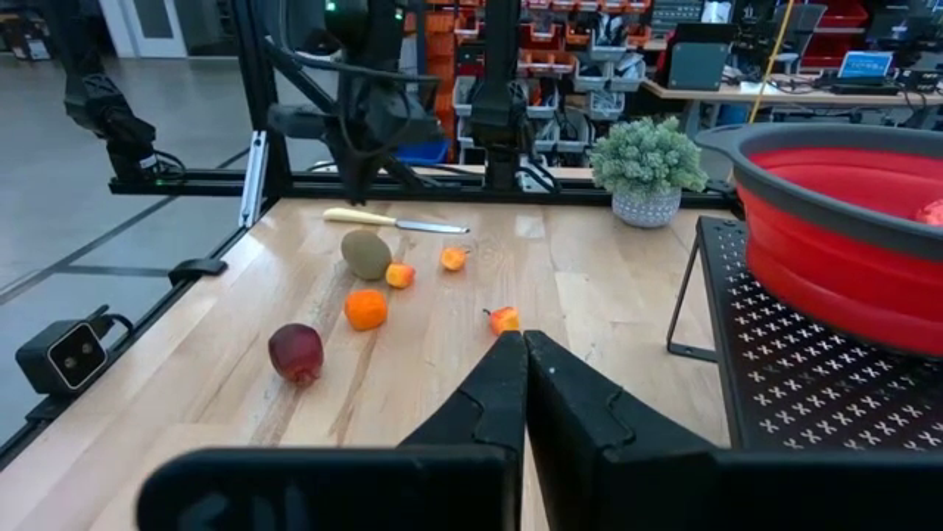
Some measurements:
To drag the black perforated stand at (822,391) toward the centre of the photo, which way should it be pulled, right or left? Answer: Left.
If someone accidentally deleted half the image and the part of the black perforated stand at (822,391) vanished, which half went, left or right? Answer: Right.
